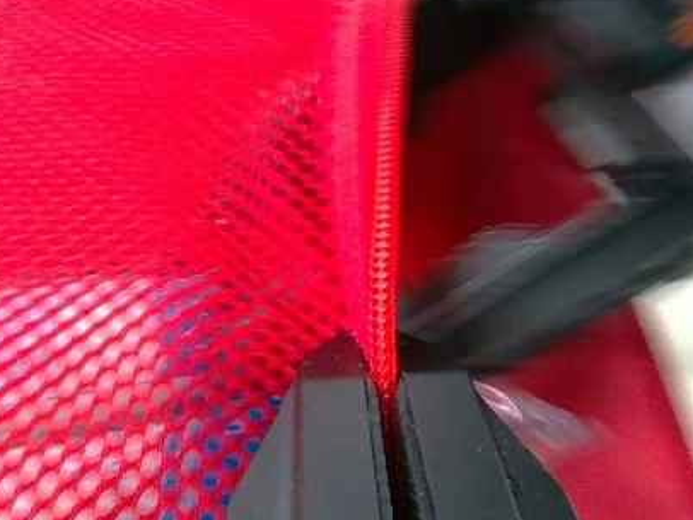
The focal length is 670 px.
- range to pixel (154, 191): 13.1 centimeters.
- range to pixel (122, 449): 10.2 centimeters.
- range to pixel (330, 461): 6.5 centimeters.
- range to pixel (52, 115): 14.5 centimeters.
- range to pixel (169, 40): 15.4 centimeters.
- range to pixel (2, 430): 10.4 centimeters.
- distance camera to pixel (82, 166): 13.7 centimeters.
- pixel (330, 461) ↔ pixel (169, 40) distance: 12.0 centimeters.
